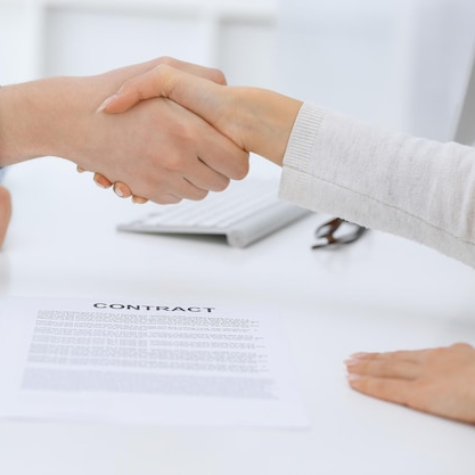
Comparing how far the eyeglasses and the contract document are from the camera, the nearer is the contract document.
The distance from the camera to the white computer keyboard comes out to 4.0ft.
